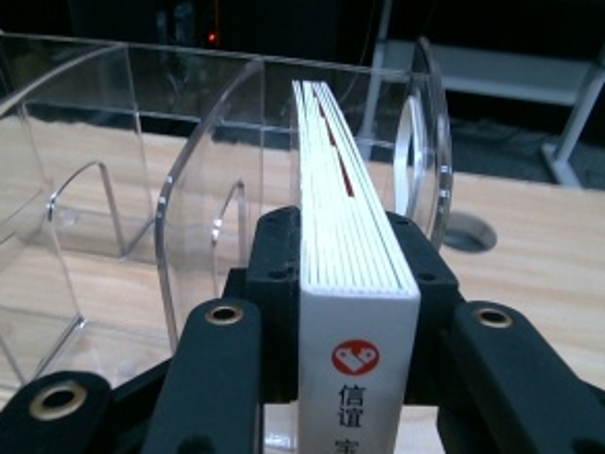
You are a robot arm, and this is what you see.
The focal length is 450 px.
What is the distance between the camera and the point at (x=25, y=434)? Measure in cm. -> That's 5.2 cm.
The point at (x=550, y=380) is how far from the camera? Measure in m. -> I'd say 0.059 m.
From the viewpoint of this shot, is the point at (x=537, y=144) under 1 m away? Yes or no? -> no
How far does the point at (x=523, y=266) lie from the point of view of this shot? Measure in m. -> 0.307 m from the camera.
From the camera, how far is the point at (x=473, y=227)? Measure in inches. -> It's 13.7 in away.
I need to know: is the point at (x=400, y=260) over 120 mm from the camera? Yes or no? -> no
